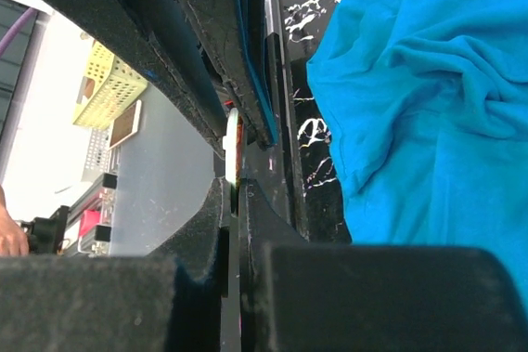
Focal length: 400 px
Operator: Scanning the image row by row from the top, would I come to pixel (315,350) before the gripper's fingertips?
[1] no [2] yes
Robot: 1
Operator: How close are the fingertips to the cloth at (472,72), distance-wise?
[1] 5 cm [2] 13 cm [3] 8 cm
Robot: 2
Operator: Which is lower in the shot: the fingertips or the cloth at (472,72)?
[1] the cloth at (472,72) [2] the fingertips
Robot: 2
